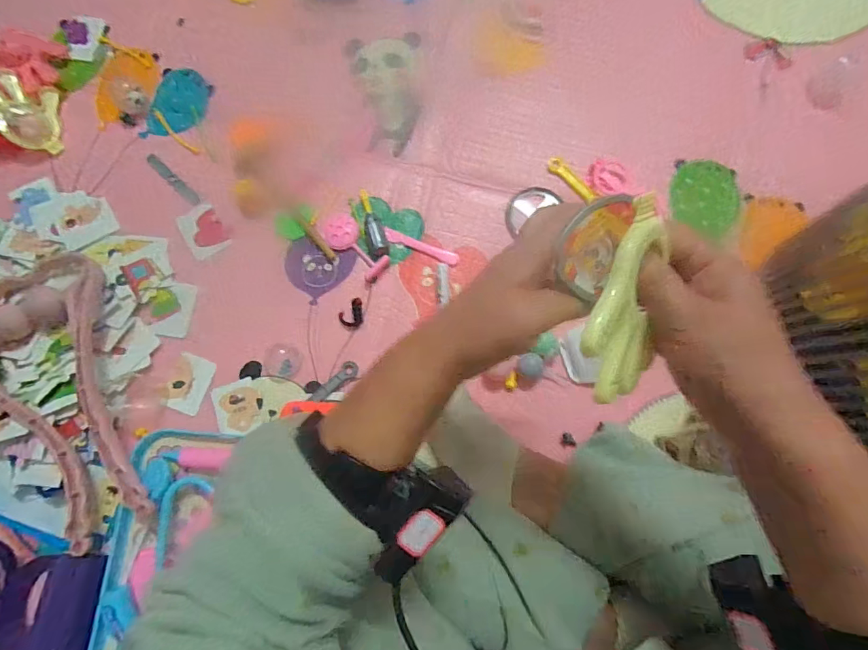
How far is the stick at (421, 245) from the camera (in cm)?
56.3
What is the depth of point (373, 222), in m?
0.548
